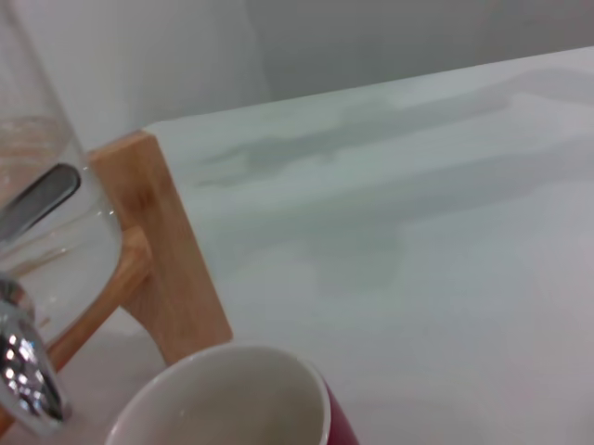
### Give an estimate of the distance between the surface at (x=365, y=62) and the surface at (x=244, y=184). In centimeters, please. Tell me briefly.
The estimated distance from the surface at (x=244, y=184) to the surface at (x=365, y=62) is 49.2cm.

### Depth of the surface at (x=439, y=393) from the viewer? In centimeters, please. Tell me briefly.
The range from the camera to the surface at (x=439, y=393) is 28.0cm.

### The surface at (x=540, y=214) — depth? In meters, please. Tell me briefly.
The z-distance from the camera to the surface at (x=540, y=214) is 0.377m.

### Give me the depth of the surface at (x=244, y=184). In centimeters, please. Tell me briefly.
Seen from the camera, the surface at (x=244, y=184) lies at a depth of 51.2cm.

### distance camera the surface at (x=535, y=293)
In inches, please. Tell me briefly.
The surface at (x=535, y=293) has a depth from the camera of 12.6in.

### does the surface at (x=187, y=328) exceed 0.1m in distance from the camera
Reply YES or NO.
YES

